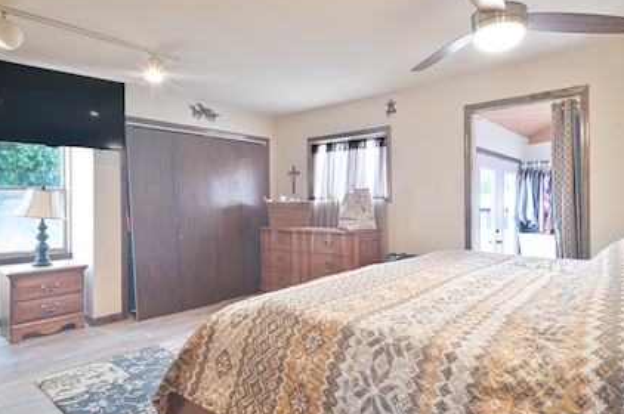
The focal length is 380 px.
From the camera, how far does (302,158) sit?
203 inches

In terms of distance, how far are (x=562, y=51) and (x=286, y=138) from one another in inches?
138

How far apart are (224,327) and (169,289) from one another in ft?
10.3

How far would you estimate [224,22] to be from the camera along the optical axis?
2679 mm

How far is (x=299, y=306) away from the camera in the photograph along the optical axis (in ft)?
4.83

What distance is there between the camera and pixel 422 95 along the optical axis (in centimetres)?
388

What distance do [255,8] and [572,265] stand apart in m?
2.60

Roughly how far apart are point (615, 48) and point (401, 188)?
2.20 m

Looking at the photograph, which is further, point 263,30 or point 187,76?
point 187,76

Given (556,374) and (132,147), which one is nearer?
(556,374)

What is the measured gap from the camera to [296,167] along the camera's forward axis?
205 inches

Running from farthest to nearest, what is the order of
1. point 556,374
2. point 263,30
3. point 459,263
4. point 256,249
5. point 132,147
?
point 256,249, point 132,147, point 263,30, point 459,263, point 556,374

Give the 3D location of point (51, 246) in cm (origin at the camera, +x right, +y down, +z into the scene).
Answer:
(-288, 43, 456)

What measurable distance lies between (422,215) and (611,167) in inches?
66.9

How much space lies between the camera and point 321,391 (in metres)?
1.21

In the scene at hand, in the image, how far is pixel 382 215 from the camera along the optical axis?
423 centimetres

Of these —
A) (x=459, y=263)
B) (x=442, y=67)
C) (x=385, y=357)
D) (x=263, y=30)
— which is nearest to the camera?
(x=385, y=357)

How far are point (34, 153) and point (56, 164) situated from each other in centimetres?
24

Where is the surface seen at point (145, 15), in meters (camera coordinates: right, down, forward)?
(-1.08, -1.27, 2.61)

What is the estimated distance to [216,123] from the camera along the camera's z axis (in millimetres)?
4910

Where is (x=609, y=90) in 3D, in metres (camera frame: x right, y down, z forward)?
(2.33, -0.91, 2.71)

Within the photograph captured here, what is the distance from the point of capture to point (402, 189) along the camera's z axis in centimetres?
407

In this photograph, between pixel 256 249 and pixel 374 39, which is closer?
pixel 374 39
